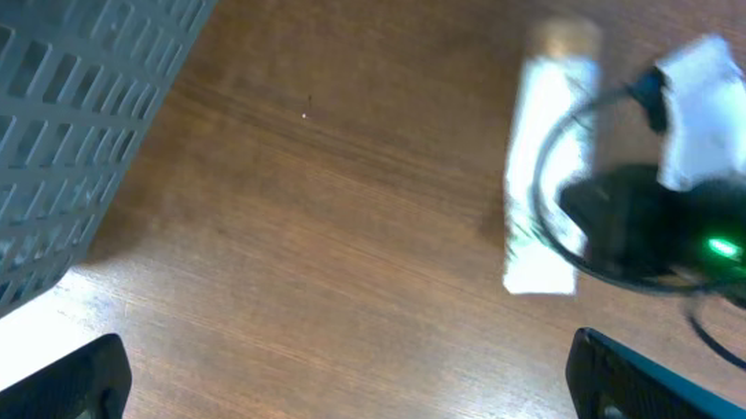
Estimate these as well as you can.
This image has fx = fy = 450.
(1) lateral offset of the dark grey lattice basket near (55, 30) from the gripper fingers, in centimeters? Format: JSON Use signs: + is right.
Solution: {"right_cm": -13.3}
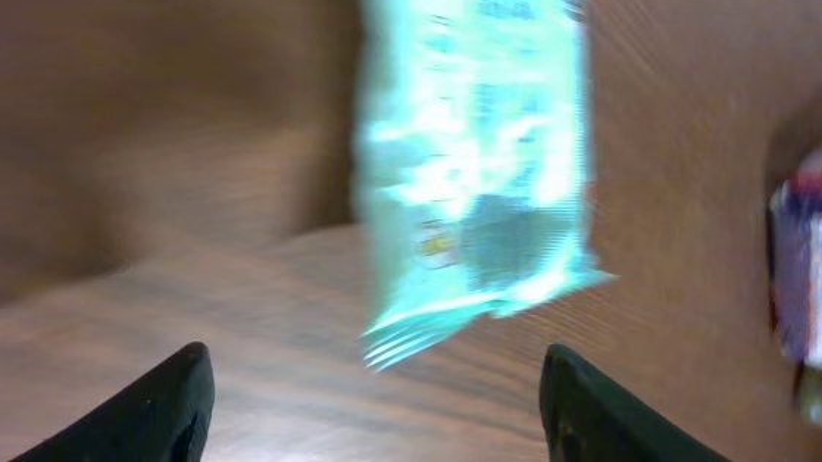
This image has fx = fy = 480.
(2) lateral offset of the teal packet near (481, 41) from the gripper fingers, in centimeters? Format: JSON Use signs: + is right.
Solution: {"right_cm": 3.4}
